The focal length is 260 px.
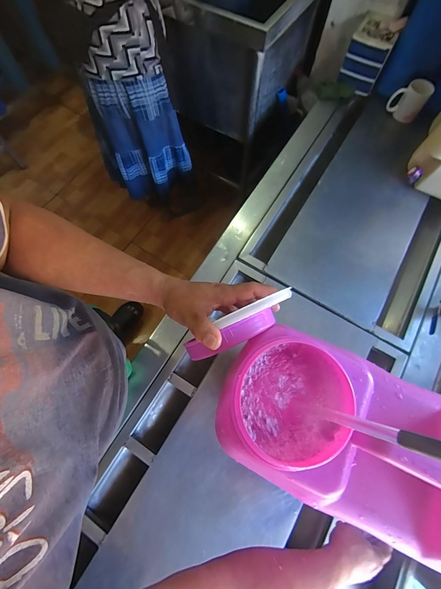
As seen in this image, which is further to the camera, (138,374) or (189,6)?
(189,6)

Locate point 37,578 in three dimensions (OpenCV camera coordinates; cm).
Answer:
(-13.7, 21.2, 19.2)

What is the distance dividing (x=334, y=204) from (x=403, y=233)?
0.217 meters

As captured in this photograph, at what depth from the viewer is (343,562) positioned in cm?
37.3

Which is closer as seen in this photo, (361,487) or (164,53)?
(361,487)

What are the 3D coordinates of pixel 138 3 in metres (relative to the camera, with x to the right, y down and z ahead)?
(-0.217, -0.768, 0.683)

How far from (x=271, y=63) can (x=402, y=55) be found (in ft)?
1.356

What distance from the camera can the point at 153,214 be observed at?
1.572m

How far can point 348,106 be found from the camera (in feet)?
3.163

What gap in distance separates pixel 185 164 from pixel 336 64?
713mm

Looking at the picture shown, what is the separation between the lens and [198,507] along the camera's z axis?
565 mm

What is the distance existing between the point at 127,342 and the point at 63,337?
40.00 inches

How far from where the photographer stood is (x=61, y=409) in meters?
0.296

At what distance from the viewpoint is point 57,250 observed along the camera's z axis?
0.302 metres

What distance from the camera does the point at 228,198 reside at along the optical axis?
1.382 m

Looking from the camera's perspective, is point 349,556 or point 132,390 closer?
point 349,556

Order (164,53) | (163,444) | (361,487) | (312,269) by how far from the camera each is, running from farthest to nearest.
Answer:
(164,53) → (312,269) → (163,444) → (361,487)

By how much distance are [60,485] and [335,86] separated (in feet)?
4.142

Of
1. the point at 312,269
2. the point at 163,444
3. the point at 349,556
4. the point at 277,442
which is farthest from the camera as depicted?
the point at 312,269

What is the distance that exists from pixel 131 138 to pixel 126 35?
0.325 metres

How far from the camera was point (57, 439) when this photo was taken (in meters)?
0.278

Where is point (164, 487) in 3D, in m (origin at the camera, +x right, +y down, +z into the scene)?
(-0.126, 0.432, 0.579)

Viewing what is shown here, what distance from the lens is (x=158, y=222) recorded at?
5.163 feet
